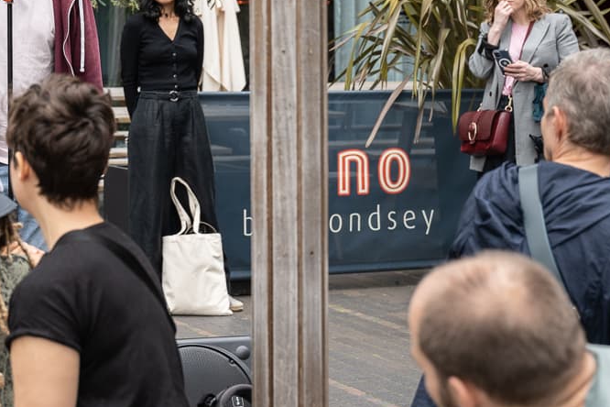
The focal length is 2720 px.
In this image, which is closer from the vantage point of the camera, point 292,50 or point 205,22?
point 292,50

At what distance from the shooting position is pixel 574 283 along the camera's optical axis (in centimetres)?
581

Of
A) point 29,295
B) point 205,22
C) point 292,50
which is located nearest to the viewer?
point 29,295

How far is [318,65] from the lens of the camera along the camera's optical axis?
6.31 meters

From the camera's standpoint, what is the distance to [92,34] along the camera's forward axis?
927cm

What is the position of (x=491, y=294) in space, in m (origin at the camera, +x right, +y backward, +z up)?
(0.24, -3.47, -0.12)

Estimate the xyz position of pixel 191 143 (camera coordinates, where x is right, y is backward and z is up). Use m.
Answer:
(-0.63, -15.23, 0.34)

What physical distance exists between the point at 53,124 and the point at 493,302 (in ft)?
7.08

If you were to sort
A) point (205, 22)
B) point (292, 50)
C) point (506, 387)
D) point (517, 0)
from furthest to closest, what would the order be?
1. point (205, 22)
2. point (517, 0)
3. point (292, 50)
4. point (506, 387)

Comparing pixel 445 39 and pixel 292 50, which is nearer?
pixel 292 50

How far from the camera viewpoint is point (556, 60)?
14895mm

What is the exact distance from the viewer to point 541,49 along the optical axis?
48.5 feet

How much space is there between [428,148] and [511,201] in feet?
36.5

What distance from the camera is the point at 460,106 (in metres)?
17.0

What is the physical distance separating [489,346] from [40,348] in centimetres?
180

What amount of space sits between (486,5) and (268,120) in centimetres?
905

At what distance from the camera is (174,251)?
14577 millimetres

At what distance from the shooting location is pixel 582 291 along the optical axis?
5.81 meters

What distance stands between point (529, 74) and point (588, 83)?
875 cm

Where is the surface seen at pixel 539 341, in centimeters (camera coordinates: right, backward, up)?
(30, -343, -17)

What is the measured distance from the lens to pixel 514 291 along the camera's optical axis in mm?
3479

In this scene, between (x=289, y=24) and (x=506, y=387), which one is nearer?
(x=506, y=387)

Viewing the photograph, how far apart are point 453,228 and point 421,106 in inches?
41.7
